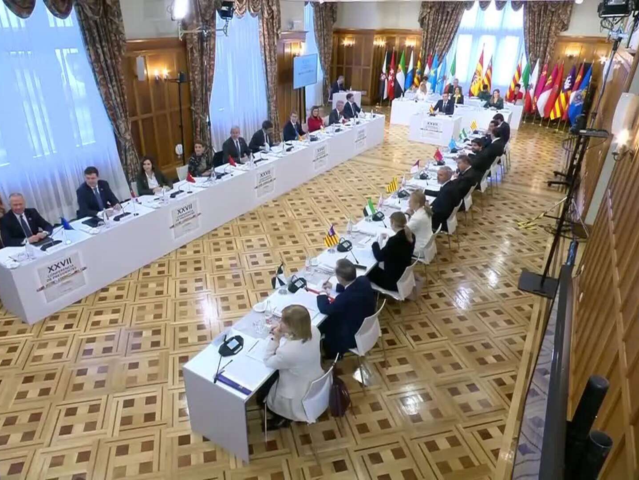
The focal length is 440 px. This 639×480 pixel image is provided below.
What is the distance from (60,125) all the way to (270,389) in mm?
6373

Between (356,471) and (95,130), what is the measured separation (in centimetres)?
734

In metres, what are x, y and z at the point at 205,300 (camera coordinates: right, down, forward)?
(-1.53, 0.81, 5.86)

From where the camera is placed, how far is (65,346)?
16.2 ft

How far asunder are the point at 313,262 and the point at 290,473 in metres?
2.22

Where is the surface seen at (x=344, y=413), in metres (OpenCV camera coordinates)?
(0.22, 1.57, 4.07)

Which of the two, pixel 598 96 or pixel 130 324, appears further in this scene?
pixel 598 96

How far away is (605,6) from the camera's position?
682 centimetres

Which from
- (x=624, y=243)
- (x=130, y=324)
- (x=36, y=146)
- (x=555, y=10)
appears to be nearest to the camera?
(x=624, y=243)

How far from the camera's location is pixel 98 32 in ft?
24.6

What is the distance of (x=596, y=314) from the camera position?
4.13 meters

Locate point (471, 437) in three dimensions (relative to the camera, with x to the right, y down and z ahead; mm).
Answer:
(1374, 1790, 4153)

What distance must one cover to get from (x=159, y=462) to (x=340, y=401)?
162 cm

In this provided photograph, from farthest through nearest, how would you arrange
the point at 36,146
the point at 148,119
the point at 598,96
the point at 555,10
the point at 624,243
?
the point at 555,10, the point at 598,96, the point at 148,119, the point at 36,146, the point at 624,243

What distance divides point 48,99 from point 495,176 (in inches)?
368

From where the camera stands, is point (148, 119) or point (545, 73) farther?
point (545, 73)

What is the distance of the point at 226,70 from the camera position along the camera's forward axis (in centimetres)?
1058

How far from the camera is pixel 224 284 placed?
20.5ft

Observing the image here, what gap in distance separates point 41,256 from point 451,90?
1312cm

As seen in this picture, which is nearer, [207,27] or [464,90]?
[207,27]

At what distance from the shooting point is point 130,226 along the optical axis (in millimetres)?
6080

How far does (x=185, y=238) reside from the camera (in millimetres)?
7178

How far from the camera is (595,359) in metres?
3.65
